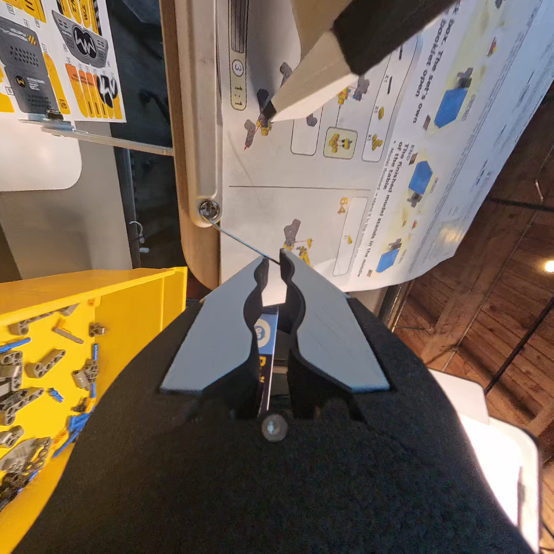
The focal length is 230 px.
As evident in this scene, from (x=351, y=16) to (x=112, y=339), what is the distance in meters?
0.342

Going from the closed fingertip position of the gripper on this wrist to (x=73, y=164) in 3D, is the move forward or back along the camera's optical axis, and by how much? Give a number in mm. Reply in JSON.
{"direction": "forward", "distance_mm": 73}

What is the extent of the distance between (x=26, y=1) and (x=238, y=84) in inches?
7.81

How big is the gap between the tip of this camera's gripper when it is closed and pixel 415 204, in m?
0.157

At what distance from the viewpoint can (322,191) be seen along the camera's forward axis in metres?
0.165

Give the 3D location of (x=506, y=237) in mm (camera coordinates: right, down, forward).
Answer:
(2403, -419, 2436)

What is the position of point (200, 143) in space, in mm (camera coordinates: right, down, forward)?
(-36, -62, 108)

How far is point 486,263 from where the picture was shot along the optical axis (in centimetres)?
258.1

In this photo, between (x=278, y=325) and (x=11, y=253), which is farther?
(x=278, y=325)

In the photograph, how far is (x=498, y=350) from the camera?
2510 mm

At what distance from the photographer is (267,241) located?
164 mm

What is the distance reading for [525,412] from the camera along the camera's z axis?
2.207 meters

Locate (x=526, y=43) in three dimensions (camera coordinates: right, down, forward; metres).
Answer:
(0.203, -0.191, 0.190)

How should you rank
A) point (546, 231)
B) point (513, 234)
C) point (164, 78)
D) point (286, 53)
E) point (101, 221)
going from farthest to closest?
point (513, 234), point (546, 231), point (164, 78), point (101, 221), point (286, 53)

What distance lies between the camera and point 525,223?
233.6 centimetres

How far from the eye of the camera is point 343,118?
0.146 meters

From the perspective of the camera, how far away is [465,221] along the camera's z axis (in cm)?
32.5

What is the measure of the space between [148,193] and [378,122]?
1.285 meters

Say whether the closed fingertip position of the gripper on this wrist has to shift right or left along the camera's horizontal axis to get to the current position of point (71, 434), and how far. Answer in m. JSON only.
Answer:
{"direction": "left", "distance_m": 0.220}

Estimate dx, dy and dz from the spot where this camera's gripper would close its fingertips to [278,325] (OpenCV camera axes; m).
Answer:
(0.002, 0.095, 0.231)

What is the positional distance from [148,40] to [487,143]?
2036 mm

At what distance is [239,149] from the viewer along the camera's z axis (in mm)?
127

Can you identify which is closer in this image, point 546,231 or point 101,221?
point 101,221

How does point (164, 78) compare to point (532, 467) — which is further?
point (164, 78)

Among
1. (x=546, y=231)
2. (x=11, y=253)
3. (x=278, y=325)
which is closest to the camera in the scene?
(x=11, y=253)

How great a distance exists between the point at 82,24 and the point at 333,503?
38.8 cm

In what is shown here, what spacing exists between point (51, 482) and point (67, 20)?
1.369 ft
